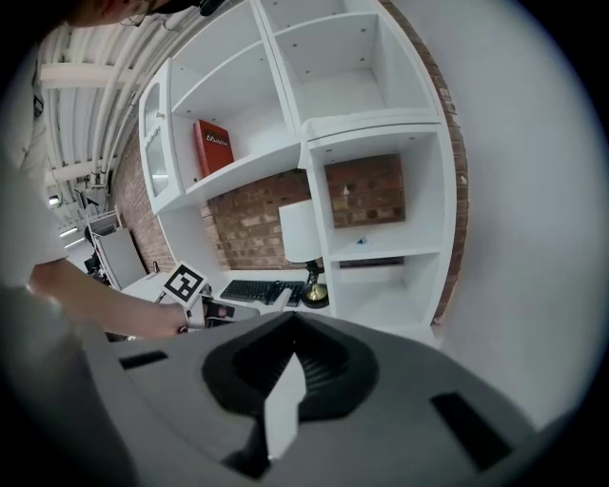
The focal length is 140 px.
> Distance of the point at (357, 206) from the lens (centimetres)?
Approx. 53.9 cm.
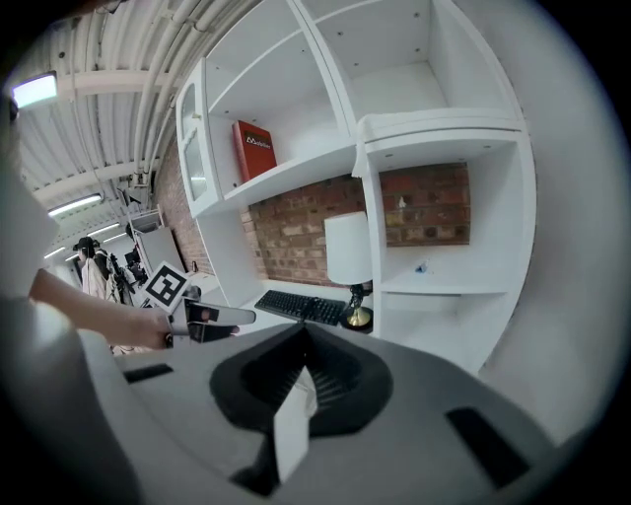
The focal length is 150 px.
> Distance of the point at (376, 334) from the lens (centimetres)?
Approx. 30.4 cm.
